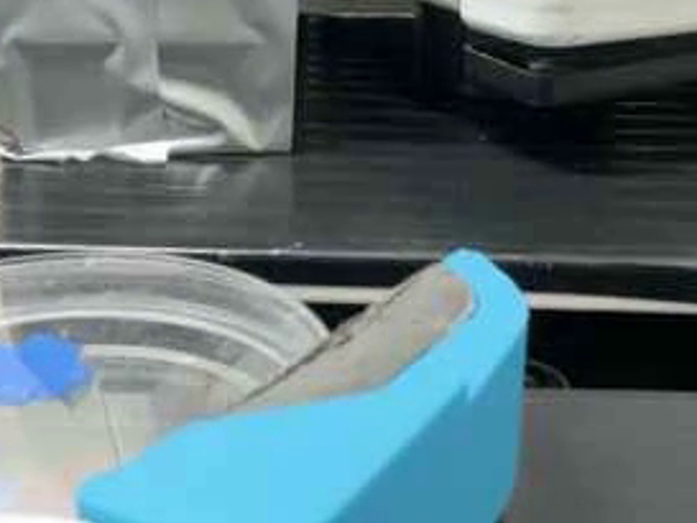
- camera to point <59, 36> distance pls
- About 31.8 centimetres.
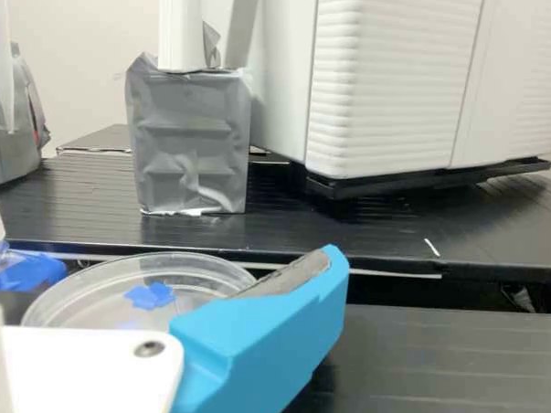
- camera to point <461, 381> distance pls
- About 14.9 centimetres.
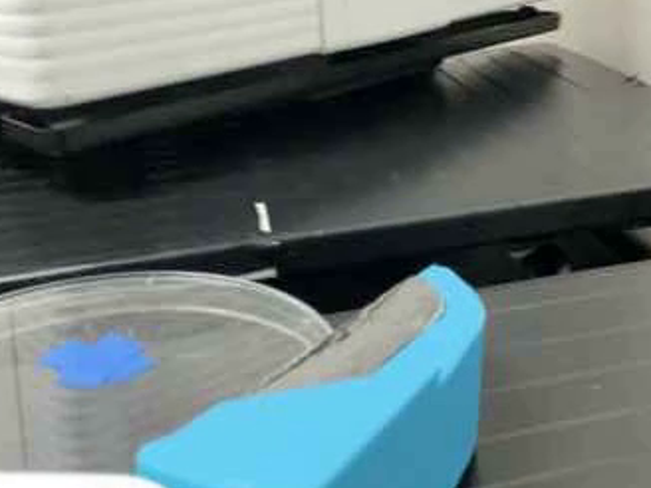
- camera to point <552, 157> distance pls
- About 33.1 centimetres.
